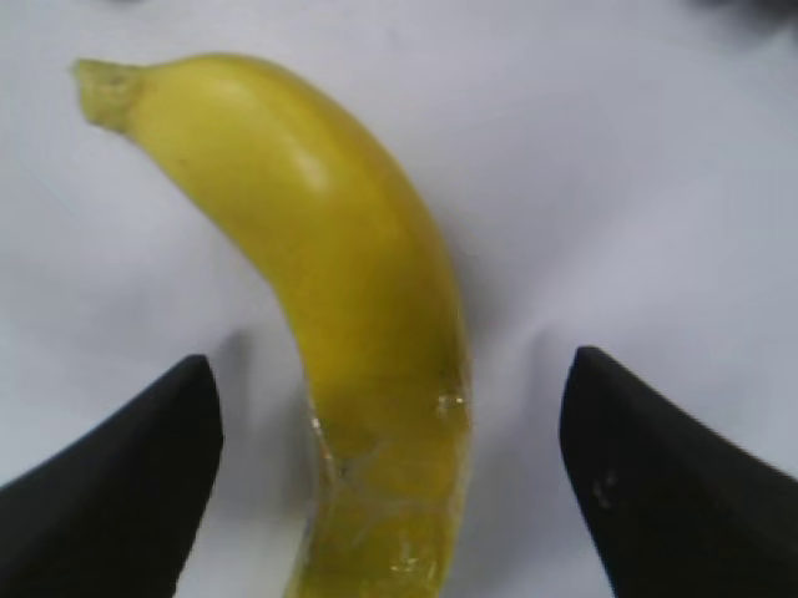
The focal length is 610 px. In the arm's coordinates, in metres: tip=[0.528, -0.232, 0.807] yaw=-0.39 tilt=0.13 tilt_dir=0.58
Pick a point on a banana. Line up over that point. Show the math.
Banana: pixel (338, 287)
Spot straight below the gripper: (395, 404)
Offset right in the picture: about -0.010 m
Offset up in the picture: about 0.027 m
Picture right, in the arm's axes = (cos(yaw), sin(yaw)) = (cos(-0.39), sin(-0.39)) = (0.925, -0.380)
Picture up, in the arm's axes = (-sin(yaw), cos(yaw)) = (0.380, 0.925)
Move = offset right * picture right + offset up * picture up = -0.010 * (0.925, -0.380) + 0.027 * (0.380, 0.925) = (0.001, 0.029) m
New position = tip + move = (0.528, -0.232) + (0.001, 0.029) = (0.529, -0.203) m
Length of the move = sqrt(0.001^2 + 0.029^2) = 0.029 m
Lined up before moving (within 0.02 m)? 0.029 >= 0.02, so no
